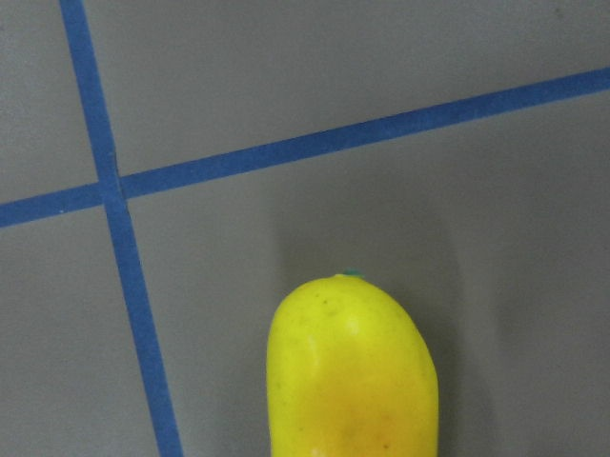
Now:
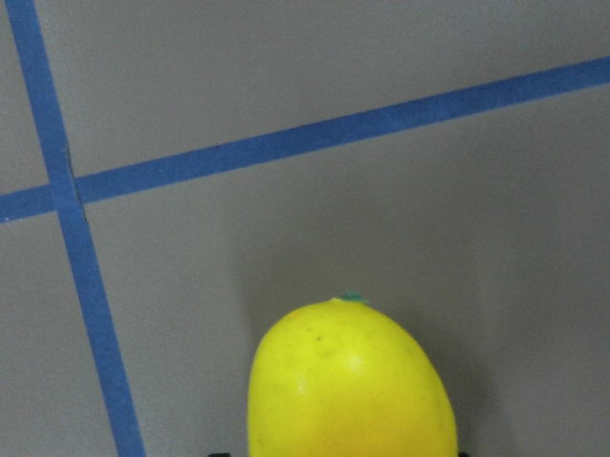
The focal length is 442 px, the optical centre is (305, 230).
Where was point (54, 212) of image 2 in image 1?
[102, 206]
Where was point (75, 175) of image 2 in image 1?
[120, 175]
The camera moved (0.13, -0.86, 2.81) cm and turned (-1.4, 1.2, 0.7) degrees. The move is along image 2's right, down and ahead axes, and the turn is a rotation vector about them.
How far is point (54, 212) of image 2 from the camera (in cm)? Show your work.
Match in image 1: (102, 206)
Lens distortion: small
Without the rotation = (102, 206) rotated by (1.4, -1.2, -0.7) degrees = (90, 197)
Shift in x = 90 - 54 = 36 px
Pixels from centre = 90 - 305 = -215 px
Depth = (focal length * move right - pixels from centre * move ahead) / shift = (442 * 0.13 - (-215) * 2.81) / 36 = (57.46 - (-604.15)) / 36 = 661.61 / 36 = 18.4 cm
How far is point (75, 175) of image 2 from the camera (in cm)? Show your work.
Match in image 1: (120, 175)
Lens distortion: small
Without the rotation = (120, 175) rotated by (1.4, -1.2, -0.7) degrees = (108, 166)
Shift in x = 108 - 75 = 33 px
Pixels from centre = 108 - 305 = -197 px
Depth = (focal length * move right - pixels from centre * move ahead) / shift = (442 * 0.13 - (-197) * 2.81) / 33 = (57.46 - (-553.57)) / 33 = 611.03 / 33 = 18.5 cm
